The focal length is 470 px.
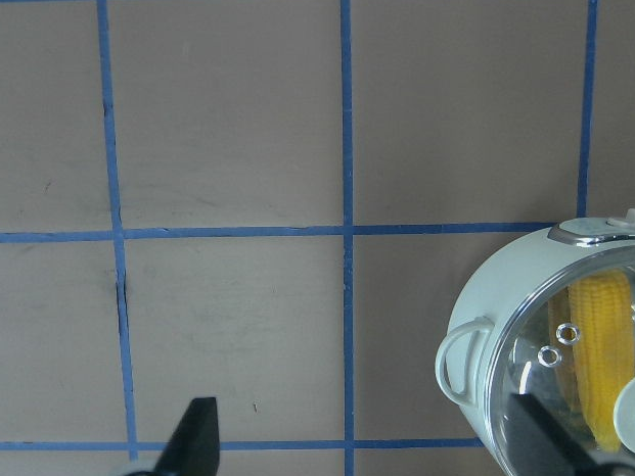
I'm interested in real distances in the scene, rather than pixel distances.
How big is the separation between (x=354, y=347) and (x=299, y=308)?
73mm

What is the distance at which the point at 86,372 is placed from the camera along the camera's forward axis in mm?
521

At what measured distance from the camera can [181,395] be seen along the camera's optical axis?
522mm

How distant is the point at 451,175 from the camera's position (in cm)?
48.3

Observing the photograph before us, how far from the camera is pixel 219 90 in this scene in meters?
0.475

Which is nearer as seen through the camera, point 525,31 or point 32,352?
point 525,31

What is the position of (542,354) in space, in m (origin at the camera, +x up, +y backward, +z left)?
(-0.110, -0.443, -0.212)

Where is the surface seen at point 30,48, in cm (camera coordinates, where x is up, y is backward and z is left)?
(19.0, -47.4, 28.8)

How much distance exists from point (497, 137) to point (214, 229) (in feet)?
1.001

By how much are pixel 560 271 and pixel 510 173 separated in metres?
0.149

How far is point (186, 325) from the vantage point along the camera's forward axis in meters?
0.511

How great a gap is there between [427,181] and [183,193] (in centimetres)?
25.2

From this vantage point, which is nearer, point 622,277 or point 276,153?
point 622,277

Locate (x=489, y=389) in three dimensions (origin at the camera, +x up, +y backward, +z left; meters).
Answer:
(-0.120, -0.372, -0.136)

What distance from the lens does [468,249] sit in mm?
493

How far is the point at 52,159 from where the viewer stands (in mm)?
489

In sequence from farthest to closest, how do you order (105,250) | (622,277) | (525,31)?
(105,250)
(525,31)
(622,277)

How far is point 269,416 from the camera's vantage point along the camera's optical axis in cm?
52.3

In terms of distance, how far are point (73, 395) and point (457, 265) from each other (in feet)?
1.451

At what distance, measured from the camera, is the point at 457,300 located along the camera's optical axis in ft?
1.553

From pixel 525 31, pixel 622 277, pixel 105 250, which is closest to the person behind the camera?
pixel 622 277

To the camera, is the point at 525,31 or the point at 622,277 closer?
the point at 622,277

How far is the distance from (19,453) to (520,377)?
0.548 meters
